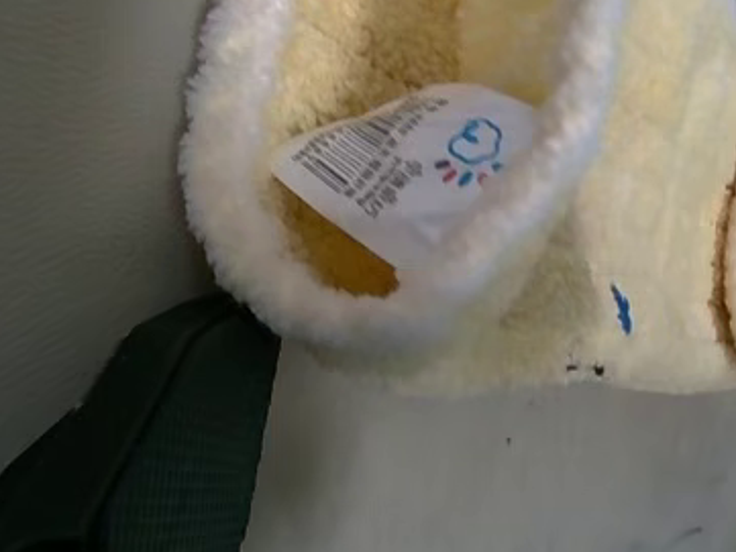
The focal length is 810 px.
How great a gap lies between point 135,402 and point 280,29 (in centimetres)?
4.6

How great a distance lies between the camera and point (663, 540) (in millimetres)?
258

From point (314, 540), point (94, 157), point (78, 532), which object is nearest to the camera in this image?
point (78, 532)

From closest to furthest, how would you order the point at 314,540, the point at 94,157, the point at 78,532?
the point at 78,532
the point at 94,157
the point at 314,540

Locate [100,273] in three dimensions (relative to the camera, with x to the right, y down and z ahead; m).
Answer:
(-0.028, 0.000, 0.089)

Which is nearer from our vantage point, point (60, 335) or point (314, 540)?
point (60, 335)

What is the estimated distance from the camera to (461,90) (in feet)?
0.30

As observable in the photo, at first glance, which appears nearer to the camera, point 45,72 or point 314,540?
point 45,72

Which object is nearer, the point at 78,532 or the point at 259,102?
the point at 78,532

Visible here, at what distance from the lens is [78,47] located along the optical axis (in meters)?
0.08

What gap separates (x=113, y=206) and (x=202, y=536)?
36 mm

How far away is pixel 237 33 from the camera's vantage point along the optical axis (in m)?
0.09

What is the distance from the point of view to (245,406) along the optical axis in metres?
0.09

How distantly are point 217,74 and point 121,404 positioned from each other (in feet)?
0.13

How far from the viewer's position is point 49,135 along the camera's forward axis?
8.4 cm

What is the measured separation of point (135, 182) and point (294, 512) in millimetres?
55

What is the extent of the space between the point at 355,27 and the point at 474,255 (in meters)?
0.04

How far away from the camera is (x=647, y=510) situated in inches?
9.54

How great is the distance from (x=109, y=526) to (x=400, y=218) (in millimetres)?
38

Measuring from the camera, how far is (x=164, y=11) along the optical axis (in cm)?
9.0

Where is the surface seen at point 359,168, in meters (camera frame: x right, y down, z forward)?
(-0.001, -0.012, 0.086)

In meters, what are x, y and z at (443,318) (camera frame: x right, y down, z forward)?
(0.007, 0.004, 0.077)

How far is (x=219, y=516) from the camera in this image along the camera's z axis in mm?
80
